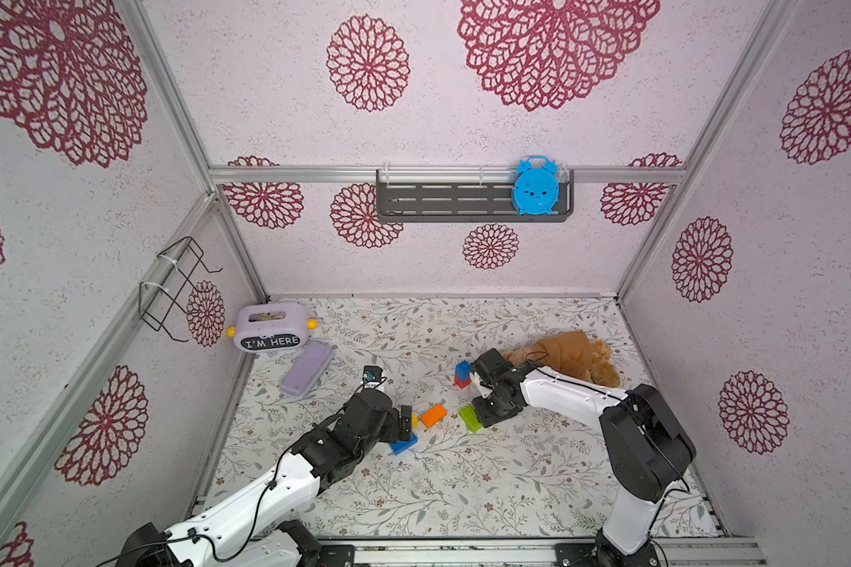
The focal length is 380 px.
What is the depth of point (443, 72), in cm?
79.1
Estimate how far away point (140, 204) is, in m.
0.75
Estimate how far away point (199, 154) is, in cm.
88.9
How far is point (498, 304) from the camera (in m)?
1.23
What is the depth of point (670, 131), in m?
0.88
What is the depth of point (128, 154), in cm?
71.2
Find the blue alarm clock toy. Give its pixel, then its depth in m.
(535, 187), 0.904 m
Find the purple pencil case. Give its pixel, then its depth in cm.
(302, 375), 101.1 cm
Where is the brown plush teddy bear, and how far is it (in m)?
(592, 360), 0.978 m
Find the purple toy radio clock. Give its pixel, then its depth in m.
(277, 326), 1.040 m
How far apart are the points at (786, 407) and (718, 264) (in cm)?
34.5
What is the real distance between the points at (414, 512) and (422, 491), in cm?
4.5
